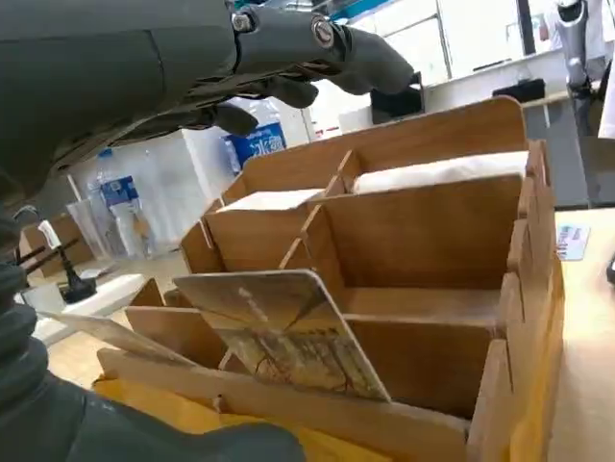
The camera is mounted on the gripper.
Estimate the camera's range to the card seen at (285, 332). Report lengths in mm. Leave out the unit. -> 123
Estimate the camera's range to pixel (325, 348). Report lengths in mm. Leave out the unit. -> 120
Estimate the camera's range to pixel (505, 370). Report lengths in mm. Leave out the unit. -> 124
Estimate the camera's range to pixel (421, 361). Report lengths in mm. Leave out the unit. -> 148
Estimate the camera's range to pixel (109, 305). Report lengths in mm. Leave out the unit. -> 517
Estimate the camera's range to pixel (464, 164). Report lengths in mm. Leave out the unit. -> 220
